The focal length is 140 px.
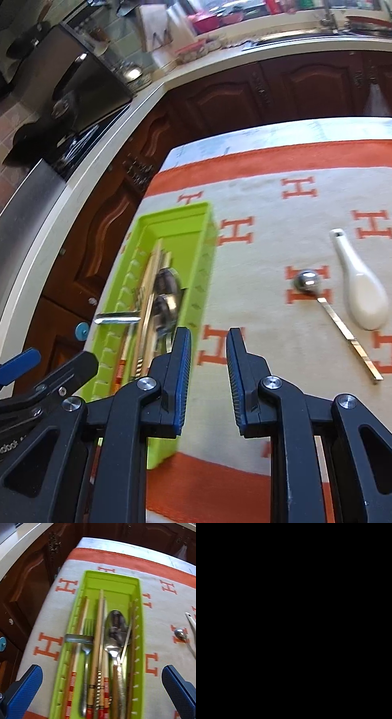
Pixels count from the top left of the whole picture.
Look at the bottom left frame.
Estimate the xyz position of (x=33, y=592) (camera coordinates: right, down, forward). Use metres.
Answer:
(-0.225, -0.100, 0.451)

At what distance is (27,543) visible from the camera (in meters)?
0.30

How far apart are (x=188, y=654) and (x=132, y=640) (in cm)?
13.6

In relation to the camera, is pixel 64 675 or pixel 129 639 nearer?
pixel 64 675

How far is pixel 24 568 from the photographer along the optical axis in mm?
361

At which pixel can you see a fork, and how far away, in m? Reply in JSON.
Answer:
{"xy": [86, 650], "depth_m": 0.236}

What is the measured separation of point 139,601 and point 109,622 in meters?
0.07

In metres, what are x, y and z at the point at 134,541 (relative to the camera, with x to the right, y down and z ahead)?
(0.247, -0.544, 0.841)

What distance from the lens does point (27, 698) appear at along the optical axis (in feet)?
0.26

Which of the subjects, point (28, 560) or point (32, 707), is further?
point (28, 560)

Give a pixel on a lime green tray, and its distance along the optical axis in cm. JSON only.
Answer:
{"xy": [120, 580], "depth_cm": 29.6}

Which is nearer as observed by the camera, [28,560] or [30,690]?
[30,690]

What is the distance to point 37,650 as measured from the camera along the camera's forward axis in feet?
0.76

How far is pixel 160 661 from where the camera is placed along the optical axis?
24.0 cm

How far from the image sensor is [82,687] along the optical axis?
20.5cm

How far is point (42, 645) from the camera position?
9.38 inches

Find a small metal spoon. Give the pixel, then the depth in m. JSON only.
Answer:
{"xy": [181, 634], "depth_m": 0.268}

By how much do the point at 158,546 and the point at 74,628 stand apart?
3.059ft

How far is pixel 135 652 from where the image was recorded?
22.4 centimetres

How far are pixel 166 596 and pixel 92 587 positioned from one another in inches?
7.46

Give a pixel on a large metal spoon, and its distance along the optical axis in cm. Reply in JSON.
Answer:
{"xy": [115, 628], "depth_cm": 23.4}
